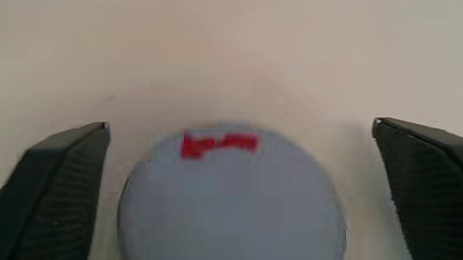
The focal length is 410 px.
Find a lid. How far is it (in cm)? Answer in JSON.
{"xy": [230, 233], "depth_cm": 7.4}
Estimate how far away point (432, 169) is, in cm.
7.5
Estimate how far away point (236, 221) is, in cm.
7.6
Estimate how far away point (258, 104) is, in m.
0.12
